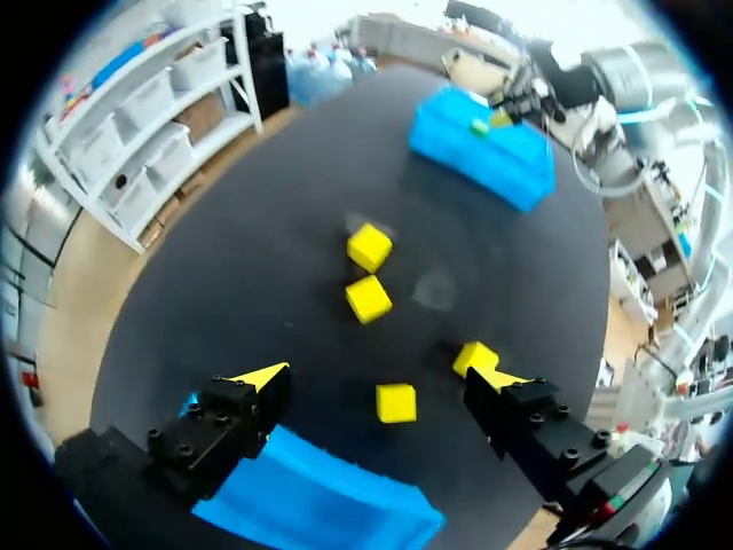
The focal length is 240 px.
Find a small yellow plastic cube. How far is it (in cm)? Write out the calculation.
Location: (370, 303)
Opposite edges: (359, 281), (377, 317)
Apparent span = sqrt((377 - 359)**2 + (317 - 281)**2) = 40 px
Physical span ~ 3.7 cm
Distance = focal length * physical span / apparent span = 240 * 3.7 / 40 = 22.2 cm
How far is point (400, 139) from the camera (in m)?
0.350
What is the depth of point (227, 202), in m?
0.268
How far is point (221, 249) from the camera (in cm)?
24.5
